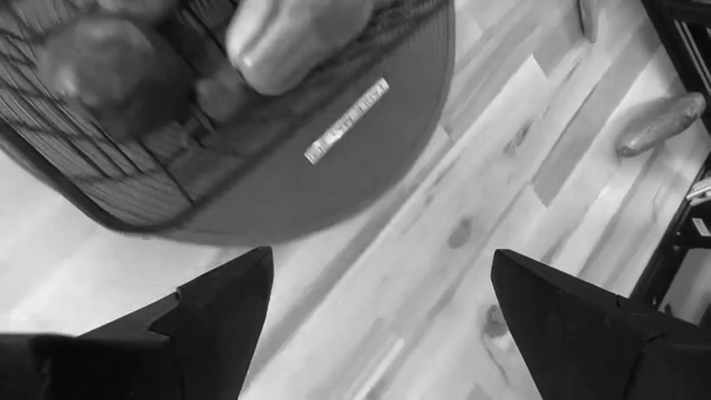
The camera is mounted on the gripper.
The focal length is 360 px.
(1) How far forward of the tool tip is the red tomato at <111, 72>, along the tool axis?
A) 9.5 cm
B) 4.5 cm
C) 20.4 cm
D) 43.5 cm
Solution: A)
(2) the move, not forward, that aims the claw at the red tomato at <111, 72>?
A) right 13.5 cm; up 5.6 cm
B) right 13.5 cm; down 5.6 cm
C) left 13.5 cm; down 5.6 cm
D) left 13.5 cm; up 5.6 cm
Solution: D)
